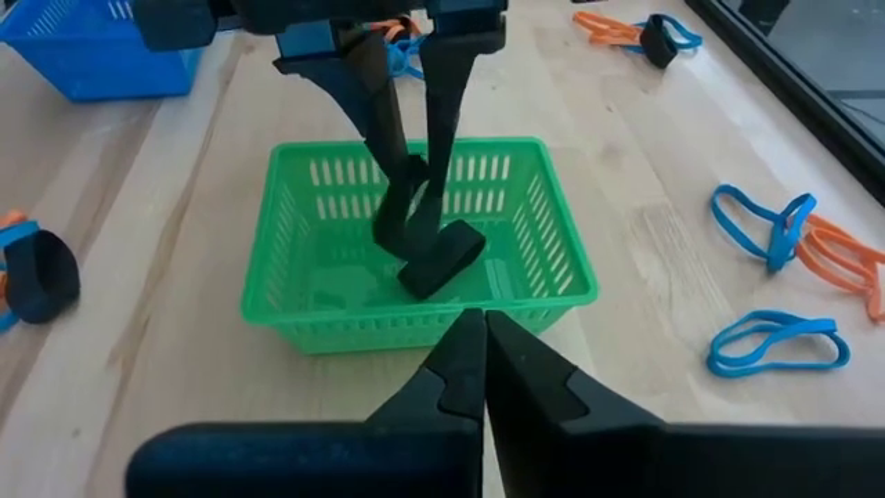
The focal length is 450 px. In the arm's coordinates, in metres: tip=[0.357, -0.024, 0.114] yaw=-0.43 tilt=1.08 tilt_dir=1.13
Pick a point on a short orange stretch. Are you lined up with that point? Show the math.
Short orange stretch: at (824, 237)
Going straight down, the gripper lands at: (464, 468)
Offset right in the picture ≈ 0.243 m
Offset up in the picture ≈ 0.144 m
Picture right, in the arm's axes = (cos(yaw), sin(yaw)) = (cos(-0.43), sin(-0.43)) = (0.909, -0.417)
Picture up, in the arm's axes = (-sin(yaw), cos(yaw)) = (0.417, 0.909)
Move = offset right × picture right + offset up × picture up = 0.243 × (0.909, -0.417) + 0.144 × (0.417, 0.909) = (0.281, 0.030) m
Target = tip + move = (0.357, -0.024) + (0.281, 0.030) = (0.638, 0.006) m
Distance to move = √(0.281² + 0.030²) = 0.283 m
Lined up (within 0.02 m)? 0.283 ≥ 0.02, so no
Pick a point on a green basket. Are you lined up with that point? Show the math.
Green basket: at (324, 292)
Going straight down, the gripper lands at: (464, 468)
Offset right in the picture ≈ -0.077 m
Offset up in the picture ≈ 0.089 m
Picture right, in the arm's axes = (cos(yaw), sin(yaw)) = (cos(-0.43), sin(-0.43)) = (0.909, -0.417)
Picture up, in the arm's axes = (-sin(yaw), cos(yaw)) = (0.417, 0.909)
Move = offset right × picture right + offset up × picture up = -0.077 × (0.909, -0.417) + 0.089 × (0.417, 0.909) = (-0.033, 0.113) m
Target = tip + move = (0.357, -0.024) + (-0.033, 0.113) = (0.324, 0.089) m
Distance to move = √((-0.033)² + 0.113²) = 0.118 m
Lined up (within 0.02 m)? 0.118 ≥ 0.02, so no
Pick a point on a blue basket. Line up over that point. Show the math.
Blue basket: at (130, 74)
Going straight down, the gripper lands at: (464, 468)
Offset right in the picture ≈ -0.246 m
Offset up in the picture ≈ 0.259 m
Picture right, in the arm's axes = (cos(yaw), sin(yaw)) = (cos(-0.43), sin(-0.43)) = (0.909, -0.417)
Picture up, in the arm's axes = (-sin(yaw), cos(yaw)) = (0.417, 0.909)
Move = offset right × picture right + offset up × picture up = -0.246 × (0.909, -0.417) + 0.259 × (0.417, 0.909) = (-0.116, 0.338) m
Target = tip + move = (0.357, -0.024) + (-0.116, 0.338) = (0.241, 0.314) m
Distance to move = √((-0.116)² + 0.338²) = 0.357 m
Lined up to begin with (within 0.02 m)? 0.357 ≥ 0.02, so no
